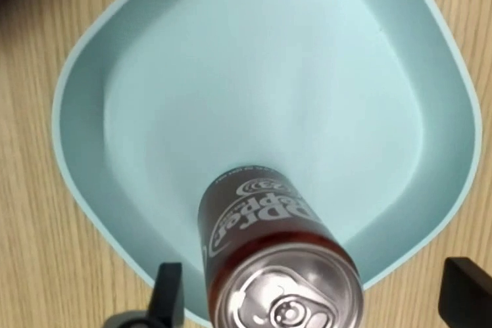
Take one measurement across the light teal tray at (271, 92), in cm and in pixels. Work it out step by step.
True size: about 20.5 cm
Edge pixels: (56, 160), (478, 160)
Apparent size = 478 - 56 = 422 px
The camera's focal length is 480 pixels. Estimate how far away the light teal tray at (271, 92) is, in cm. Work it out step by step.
Distance from the camera = focal length * true size / apparent size = 480 * 20.5 / 422 = 23.3 cm
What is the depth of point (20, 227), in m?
0.261
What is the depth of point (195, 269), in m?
0.274
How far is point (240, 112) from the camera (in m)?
0.249
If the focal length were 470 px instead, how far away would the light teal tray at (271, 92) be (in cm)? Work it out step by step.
Distance from the camera = focal length * true size / apparent size = 470 * 20.5 / 422 = 22.8 cm
